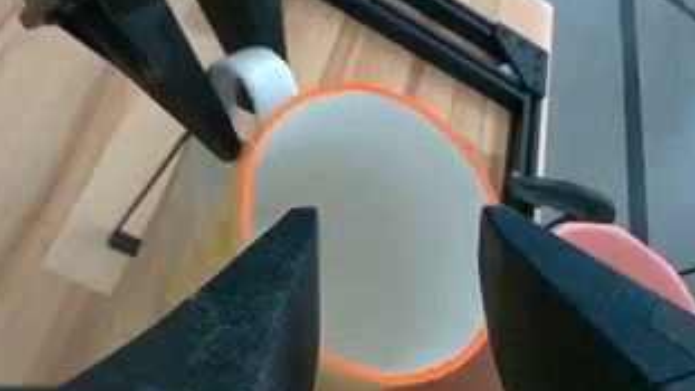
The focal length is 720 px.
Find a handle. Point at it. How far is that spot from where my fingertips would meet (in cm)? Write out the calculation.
Where the fingertips would meet: pixel (408, 233), depth ≈ 10.9 cm
Handle: pixel (251, 72), depth ≈ 22.3 cm
Forward = object depth - fingertip depth = 22.3 - 10.9 = 11.4 cm
Right of the fingertips ≈ -3.7 cm
Down from the fingertips ≈ -3.0 cm
Distance = √(forward² + right² + down²) = √(11.4² + (-3.7)² + (-3.0)²) = 12.4 cm
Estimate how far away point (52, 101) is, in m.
0.451
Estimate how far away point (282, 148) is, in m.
0.206
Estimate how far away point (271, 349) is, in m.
0.067
